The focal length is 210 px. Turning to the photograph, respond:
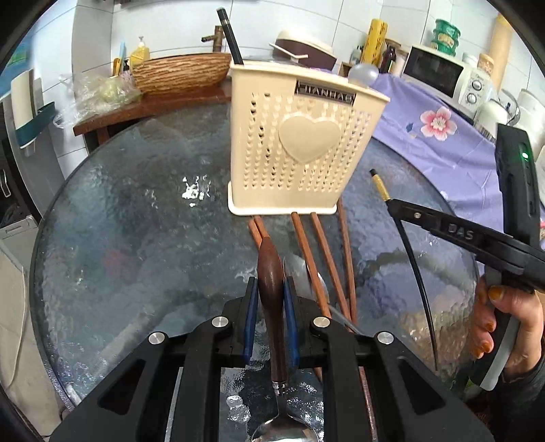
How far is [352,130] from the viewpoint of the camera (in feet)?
0.545

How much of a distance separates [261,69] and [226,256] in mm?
164

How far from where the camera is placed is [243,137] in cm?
16.0

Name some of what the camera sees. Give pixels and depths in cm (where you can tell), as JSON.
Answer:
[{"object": "cream utensil basket", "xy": [300, 150], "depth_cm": 17.7}, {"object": "round glass bench", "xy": [136, 211]}]

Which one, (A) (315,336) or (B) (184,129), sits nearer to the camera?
(A) (315,336)

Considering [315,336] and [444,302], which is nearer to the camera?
[315,336]

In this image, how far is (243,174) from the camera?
0.193m

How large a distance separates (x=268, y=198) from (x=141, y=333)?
18.2cm

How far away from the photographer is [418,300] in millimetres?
189

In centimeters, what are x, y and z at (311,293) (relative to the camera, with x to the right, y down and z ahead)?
(3.5, 5.8, 17.8)

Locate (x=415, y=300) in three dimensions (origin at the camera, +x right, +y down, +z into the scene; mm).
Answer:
(164, 82, 189)

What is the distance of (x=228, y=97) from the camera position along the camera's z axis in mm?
558

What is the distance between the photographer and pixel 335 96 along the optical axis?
0.453 feet

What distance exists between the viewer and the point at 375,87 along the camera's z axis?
741 mm

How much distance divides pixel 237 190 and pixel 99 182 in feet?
0.775

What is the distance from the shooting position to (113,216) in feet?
0.663

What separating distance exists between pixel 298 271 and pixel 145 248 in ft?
0.511

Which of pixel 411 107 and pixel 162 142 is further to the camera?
pixel 411 107
